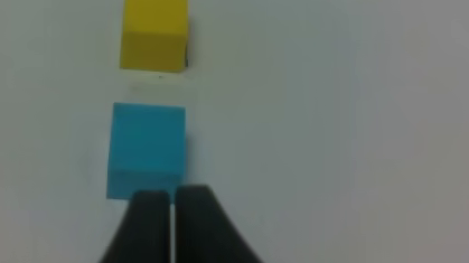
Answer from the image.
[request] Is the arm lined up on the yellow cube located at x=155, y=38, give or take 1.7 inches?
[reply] No.
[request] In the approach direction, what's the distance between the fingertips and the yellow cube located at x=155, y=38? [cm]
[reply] 27.7 centimetres.
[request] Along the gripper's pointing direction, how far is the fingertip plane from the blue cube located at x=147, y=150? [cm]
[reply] 20.8 centimetres.
